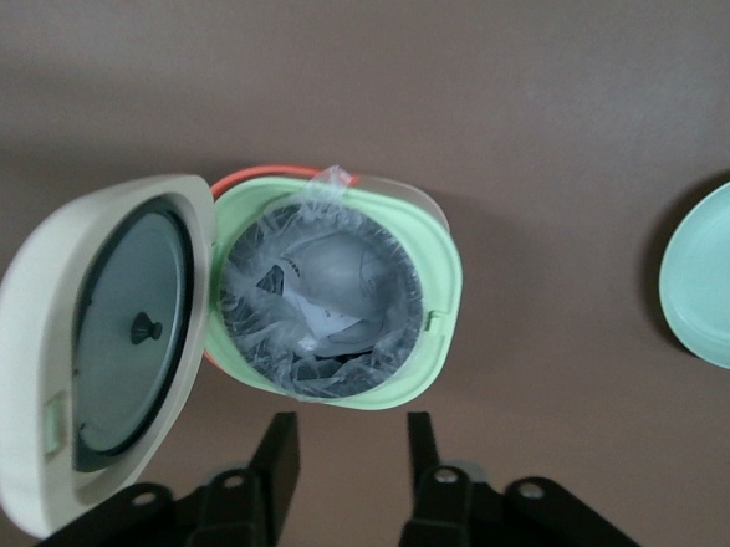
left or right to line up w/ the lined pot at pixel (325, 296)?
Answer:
left
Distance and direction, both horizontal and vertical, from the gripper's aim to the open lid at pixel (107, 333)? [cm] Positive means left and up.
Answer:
(+14, +0)
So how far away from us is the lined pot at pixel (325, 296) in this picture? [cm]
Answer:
33
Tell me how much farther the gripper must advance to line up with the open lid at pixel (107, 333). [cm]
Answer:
9
